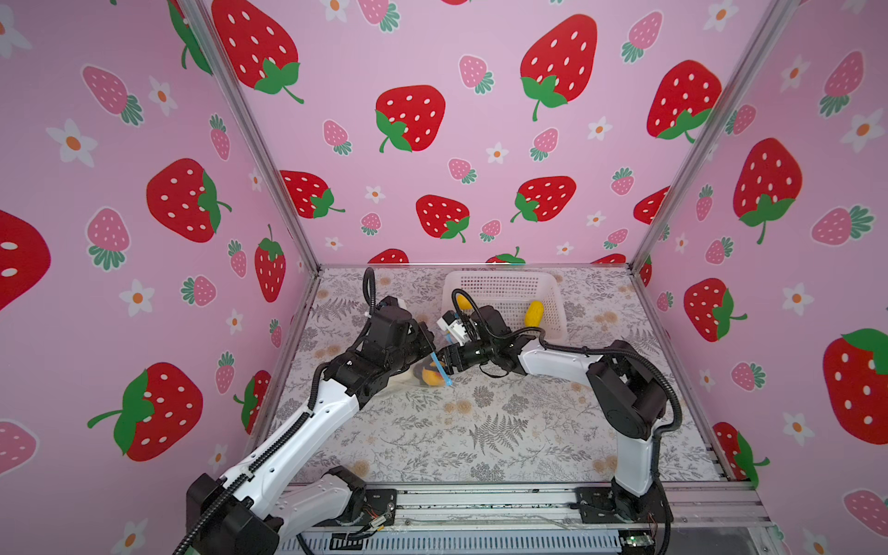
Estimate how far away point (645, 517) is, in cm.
73.6
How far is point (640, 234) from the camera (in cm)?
117.7
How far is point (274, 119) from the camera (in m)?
0.877
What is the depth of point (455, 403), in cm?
91.7
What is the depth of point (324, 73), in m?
0.810
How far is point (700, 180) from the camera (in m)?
0.960
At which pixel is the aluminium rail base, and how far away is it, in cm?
(700, 519), 74.0 cm
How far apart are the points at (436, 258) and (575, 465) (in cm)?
80.1
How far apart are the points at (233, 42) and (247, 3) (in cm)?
9.1
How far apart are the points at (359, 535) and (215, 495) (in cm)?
43.8
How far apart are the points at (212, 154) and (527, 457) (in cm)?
103.3
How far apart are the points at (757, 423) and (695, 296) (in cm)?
38.3
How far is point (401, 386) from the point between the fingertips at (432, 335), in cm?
23.7
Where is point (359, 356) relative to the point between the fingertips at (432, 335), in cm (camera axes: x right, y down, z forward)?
-10.4, 1.0, -22.5
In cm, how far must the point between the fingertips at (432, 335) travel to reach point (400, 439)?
29.5
